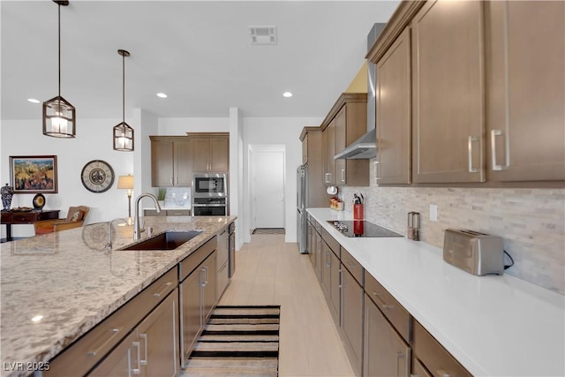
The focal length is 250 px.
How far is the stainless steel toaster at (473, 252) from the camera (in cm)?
112.2
